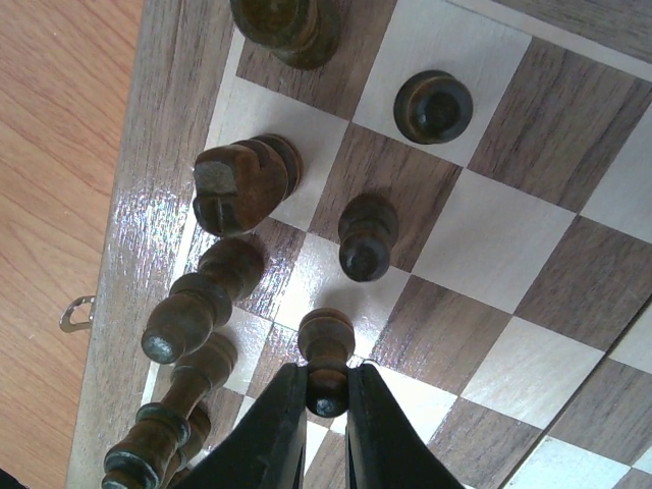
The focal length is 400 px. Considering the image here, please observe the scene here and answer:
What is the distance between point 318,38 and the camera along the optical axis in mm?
80

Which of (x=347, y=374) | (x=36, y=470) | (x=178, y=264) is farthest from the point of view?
(x=36, y=470)

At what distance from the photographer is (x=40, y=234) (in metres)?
0.15

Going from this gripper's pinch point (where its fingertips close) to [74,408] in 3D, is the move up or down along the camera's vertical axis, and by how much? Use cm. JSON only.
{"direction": "down", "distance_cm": 3.9}

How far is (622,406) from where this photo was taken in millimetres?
112

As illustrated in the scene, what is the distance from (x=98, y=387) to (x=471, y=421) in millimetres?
124

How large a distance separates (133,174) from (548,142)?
10.5 centimetres

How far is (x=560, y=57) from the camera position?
0.279ft

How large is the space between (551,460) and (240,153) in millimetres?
129

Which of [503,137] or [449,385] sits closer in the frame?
[503,137]

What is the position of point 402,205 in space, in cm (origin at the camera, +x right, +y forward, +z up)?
(1.9, 10.1, 1.0)

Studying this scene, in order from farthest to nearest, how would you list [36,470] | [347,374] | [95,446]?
[36,470]
[95,446]
[347,374]

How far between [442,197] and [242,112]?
5.4 centimetres

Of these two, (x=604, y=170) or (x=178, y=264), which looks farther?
(x=178, y=264)

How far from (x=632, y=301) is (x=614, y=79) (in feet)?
0.18

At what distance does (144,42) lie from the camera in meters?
0.10

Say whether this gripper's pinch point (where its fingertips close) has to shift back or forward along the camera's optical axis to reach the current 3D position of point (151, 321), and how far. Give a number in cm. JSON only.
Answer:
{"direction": "back", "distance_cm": 1.9}

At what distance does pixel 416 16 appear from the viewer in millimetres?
86

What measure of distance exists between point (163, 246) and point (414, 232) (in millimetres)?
70

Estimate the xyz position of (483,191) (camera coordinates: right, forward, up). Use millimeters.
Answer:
(38, 97, 13)

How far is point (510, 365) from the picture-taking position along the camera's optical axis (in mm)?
112

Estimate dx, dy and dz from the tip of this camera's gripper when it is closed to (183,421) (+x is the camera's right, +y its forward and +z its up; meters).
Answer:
(-0.036, 0.002, -0.010)

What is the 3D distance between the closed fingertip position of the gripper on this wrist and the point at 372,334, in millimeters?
24

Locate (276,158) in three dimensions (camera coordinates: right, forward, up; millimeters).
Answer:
(-11, 84, 18)

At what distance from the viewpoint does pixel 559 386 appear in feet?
0.37

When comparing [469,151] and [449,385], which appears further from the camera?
[449,385]

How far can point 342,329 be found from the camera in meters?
0.11
